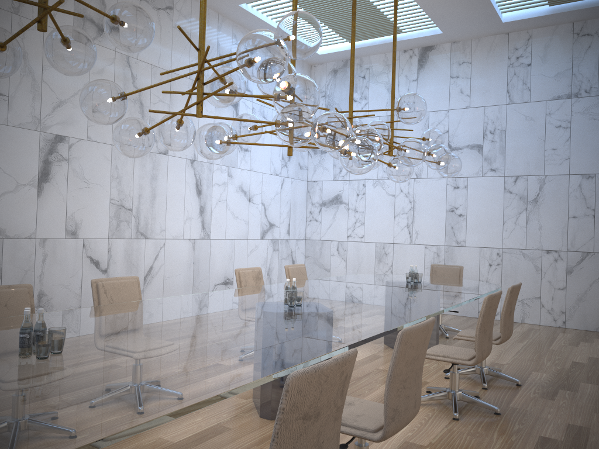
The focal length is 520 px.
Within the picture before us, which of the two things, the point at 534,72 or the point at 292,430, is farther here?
the point at 534,72

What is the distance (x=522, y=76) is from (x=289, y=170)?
4.57m

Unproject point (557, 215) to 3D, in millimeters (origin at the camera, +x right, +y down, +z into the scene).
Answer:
(4239, -149, 8535)

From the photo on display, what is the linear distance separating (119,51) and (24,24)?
1288 millimetres

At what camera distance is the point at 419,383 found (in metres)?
2.88

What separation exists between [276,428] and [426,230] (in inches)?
331

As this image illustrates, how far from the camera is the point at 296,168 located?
10.7m

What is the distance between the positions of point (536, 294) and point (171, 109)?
6.61m

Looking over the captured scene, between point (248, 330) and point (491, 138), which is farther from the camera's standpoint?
point (491, 138)

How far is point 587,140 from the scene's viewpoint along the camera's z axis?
8.33m

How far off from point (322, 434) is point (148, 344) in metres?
1.16

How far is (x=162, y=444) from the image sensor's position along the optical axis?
3449 mm

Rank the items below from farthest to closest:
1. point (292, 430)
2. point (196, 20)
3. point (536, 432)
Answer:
1. point (196, 20)
2. point (536, 432)
3. point (292, 430)

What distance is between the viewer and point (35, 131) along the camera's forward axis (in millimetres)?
6000

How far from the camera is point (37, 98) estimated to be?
601 cm

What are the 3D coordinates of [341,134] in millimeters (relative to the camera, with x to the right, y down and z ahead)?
(284, -614, 3522)

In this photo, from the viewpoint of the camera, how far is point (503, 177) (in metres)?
9.00

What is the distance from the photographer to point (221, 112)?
873 centimetres

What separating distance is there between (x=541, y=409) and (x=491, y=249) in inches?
196

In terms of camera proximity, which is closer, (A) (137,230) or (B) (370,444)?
(B) (370,444)

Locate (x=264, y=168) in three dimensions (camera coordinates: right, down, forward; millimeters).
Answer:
(-657, -1055, 9796)

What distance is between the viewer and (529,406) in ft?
14.7

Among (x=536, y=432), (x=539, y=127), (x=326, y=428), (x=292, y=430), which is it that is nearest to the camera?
(x=292, y=430)
